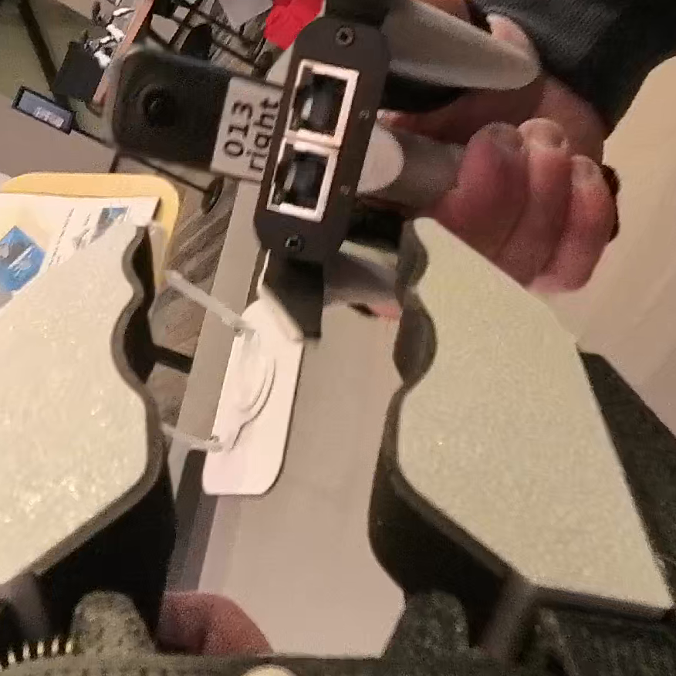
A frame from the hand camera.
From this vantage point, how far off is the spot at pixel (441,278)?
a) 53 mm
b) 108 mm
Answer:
b) 108 mm
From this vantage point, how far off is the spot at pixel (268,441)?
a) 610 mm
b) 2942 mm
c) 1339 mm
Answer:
a) 610 mm
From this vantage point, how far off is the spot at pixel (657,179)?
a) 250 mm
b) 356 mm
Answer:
b) 356 mm
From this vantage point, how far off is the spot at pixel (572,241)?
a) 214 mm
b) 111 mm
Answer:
a) 214 mm
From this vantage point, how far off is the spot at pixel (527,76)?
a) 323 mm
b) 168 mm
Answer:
b) 168 mm
